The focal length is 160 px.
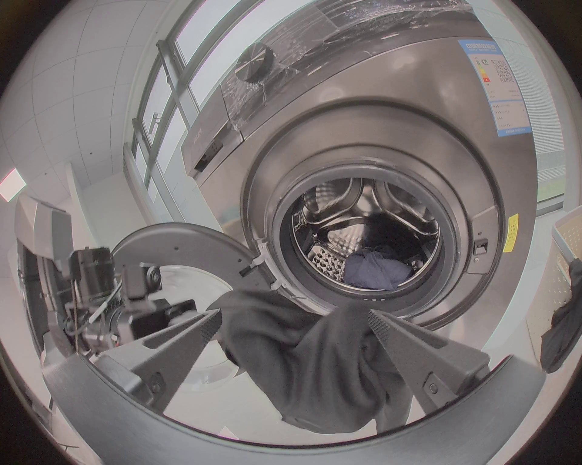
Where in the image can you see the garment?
(303, 369)

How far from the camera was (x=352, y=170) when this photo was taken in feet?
0.57

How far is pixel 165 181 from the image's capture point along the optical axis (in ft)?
6.78

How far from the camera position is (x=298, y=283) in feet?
1.14

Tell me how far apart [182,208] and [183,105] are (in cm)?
150.6

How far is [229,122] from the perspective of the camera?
202 mm

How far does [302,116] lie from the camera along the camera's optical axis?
0.16 metres

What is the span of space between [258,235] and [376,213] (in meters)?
0.37

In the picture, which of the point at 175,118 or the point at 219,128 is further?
the point at 175,118

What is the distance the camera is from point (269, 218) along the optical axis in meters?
0.29

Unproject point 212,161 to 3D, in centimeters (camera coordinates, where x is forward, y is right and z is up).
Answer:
(27.6, -15.8, 13.9)

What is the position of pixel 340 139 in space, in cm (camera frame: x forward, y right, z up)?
(16.7, 5.9, 11.1)

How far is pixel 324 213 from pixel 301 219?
0.313 feet

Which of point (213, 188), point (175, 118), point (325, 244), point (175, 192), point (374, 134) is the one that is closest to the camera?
point (374, 134)

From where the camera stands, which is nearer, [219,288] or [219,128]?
[219,128]

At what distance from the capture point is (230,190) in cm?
29.2

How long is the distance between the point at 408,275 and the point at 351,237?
0.27m

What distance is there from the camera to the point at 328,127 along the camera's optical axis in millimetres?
165
